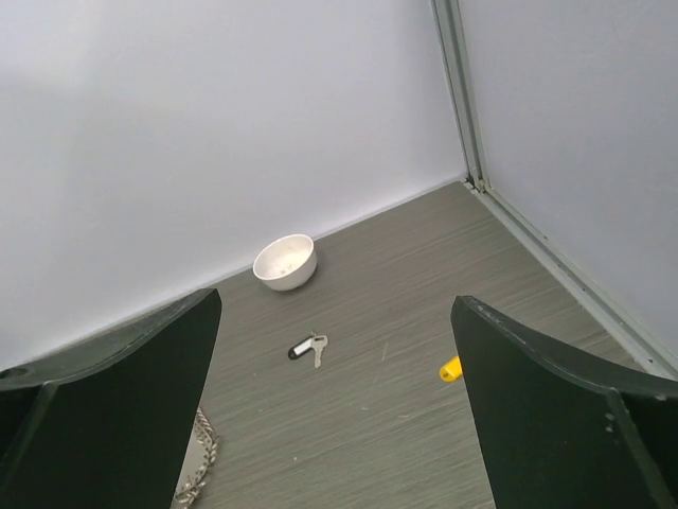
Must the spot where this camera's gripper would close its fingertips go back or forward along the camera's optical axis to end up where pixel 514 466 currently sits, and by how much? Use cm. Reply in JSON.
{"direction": "back", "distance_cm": 5.1}

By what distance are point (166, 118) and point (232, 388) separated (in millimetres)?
432

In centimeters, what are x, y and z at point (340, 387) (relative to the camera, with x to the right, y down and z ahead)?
(0.0, 16.5, 51.4)

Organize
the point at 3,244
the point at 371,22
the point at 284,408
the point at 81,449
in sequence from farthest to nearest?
1. the point at 3,244
2. the point at 371,22
3. the point at 284,408
4. the point at 81,449

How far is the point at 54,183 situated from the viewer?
685mm

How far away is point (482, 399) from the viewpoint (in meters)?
0.119

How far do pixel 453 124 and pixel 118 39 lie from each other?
0.551 metres

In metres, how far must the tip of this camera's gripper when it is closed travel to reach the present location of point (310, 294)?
0.527

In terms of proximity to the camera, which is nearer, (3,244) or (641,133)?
(641,133)

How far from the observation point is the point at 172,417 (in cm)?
11.1

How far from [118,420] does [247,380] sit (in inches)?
20.57

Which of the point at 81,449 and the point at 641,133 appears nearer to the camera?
the point at 81,449

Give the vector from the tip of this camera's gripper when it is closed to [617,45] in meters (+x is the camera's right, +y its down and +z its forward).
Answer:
(0.227, -0.187, 0.184)

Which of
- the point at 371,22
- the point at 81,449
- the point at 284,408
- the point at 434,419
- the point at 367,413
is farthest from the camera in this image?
the point at 371,22

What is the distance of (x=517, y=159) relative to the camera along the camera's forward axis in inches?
23.47

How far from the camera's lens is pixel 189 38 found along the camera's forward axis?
605 mm

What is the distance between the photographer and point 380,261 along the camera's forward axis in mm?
673

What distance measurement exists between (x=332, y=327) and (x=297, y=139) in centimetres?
32.8

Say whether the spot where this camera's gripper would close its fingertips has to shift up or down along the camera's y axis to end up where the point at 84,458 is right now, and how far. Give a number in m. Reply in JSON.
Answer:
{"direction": "down", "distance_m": 0.019}

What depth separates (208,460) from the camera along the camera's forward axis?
0.501 m

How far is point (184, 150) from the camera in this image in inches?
27.22

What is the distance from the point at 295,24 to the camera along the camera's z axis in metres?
0.618

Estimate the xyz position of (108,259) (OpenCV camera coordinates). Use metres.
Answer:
(-0.437, 0.010, 0.776)

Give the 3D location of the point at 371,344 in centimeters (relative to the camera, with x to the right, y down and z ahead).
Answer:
(4.1, 11.9, 54.9)

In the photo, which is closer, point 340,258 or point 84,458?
point 84,458

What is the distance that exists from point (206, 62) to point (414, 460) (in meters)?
0.609

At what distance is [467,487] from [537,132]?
1.341 feet
